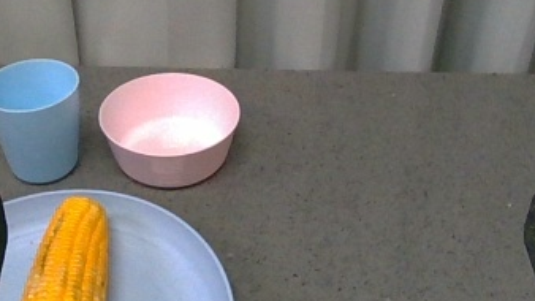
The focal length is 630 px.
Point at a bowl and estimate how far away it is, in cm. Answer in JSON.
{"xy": [166, 122], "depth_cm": 58.6}
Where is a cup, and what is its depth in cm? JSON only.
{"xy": [48, 152], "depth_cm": 50.7}
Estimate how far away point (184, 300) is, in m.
0.410
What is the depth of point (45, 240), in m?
0.413
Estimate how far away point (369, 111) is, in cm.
61.7
